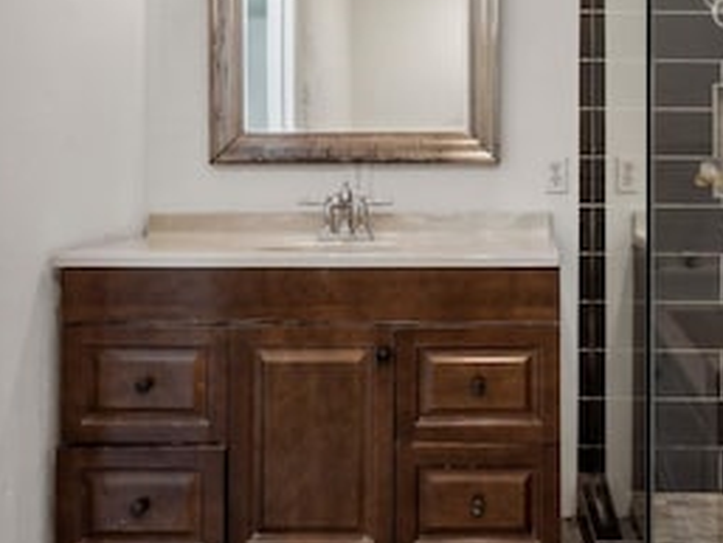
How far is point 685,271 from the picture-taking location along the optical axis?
198cm

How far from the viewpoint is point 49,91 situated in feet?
8.26

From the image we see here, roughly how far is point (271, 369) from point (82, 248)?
22.6 inches

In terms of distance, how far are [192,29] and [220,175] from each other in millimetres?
460

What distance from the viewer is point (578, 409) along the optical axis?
3050 mm

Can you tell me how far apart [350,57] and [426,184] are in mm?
453

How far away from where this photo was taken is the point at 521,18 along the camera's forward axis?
9.69ft

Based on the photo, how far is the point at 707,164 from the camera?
1.94m

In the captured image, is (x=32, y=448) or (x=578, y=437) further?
(x=578, y=437)

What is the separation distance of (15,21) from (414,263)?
1065mm

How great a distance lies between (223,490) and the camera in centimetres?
255

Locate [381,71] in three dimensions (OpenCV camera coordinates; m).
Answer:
(0.06, -0.61, 3.01)

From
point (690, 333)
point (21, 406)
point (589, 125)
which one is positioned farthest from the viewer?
point (589, 125)

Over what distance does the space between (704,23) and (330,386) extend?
1.24 m

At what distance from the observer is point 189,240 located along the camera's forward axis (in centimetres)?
308

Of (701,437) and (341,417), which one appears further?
(341,417)

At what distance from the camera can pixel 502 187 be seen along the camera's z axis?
9.90 ft

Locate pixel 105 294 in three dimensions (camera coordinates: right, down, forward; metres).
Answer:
(-0.61, 0.05, 2.56)

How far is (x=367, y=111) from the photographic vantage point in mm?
3032

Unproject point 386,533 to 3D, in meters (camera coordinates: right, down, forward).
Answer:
(0.07, 0.63, 2.50)

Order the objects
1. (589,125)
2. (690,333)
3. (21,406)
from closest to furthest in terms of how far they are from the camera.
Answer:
(690,333) → (21,406) → (589,125)

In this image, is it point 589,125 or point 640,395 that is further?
point 589,125

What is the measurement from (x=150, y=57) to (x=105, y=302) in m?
0.93
